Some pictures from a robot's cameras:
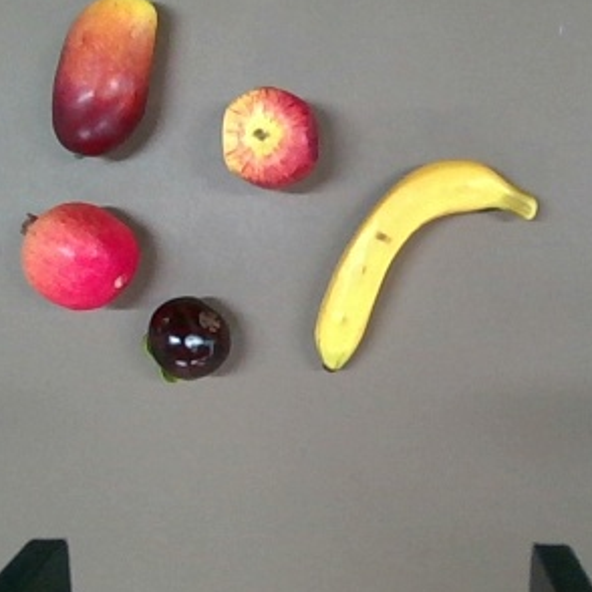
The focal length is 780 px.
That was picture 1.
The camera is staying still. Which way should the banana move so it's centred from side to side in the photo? Left.
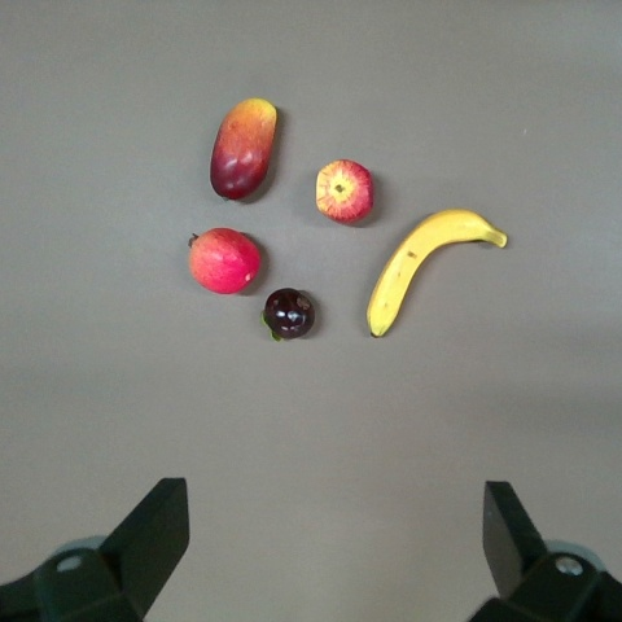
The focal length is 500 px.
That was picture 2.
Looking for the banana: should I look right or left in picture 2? Right.
